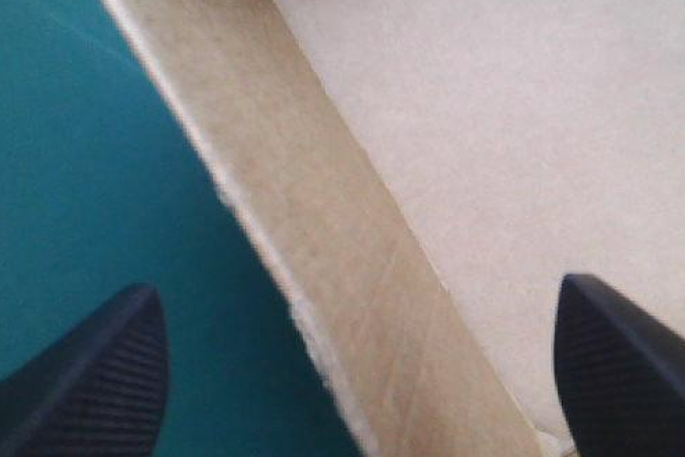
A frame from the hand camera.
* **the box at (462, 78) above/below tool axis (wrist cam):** Up 1.5 cm.
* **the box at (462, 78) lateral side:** Right.
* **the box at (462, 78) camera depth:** 22.1 cm.
